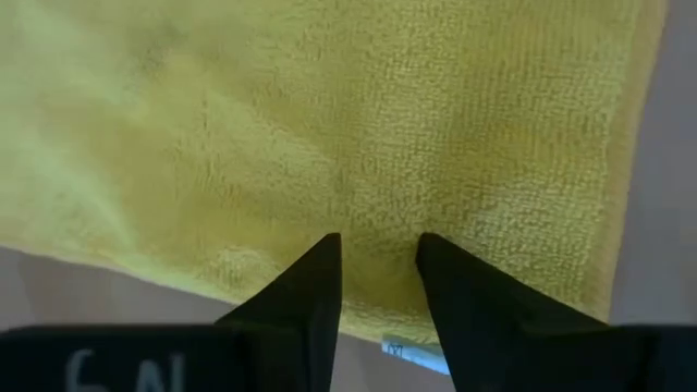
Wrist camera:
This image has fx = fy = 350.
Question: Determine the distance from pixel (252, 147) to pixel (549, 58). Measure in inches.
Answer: 3.6in.

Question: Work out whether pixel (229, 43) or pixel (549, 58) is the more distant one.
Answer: Pixel (229, 43).

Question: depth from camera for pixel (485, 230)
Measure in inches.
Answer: 4.0in.

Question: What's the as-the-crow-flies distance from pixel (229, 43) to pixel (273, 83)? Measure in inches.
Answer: 0.8in.

